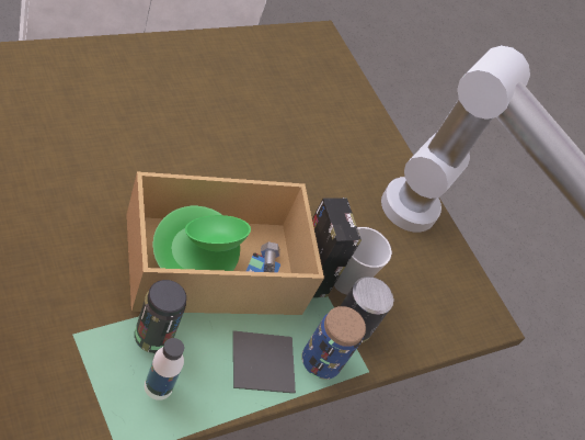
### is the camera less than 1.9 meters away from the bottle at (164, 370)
Yep

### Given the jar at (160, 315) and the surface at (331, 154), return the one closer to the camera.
The jar at (160, 315)

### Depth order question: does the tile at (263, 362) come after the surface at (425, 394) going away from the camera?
Nope

